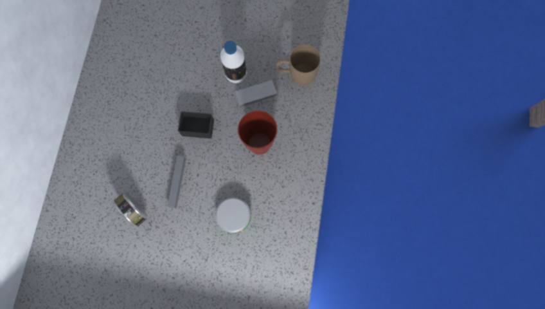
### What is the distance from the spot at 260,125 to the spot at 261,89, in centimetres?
About 11.7 centimeters

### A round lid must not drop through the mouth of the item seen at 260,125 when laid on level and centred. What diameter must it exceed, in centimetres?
About 8.7 centimeters

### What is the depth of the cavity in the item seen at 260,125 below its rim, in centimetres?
About 11.9 centimeters

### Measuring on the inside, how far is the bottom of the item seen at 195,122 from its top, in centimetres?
About 3.4 centimeters

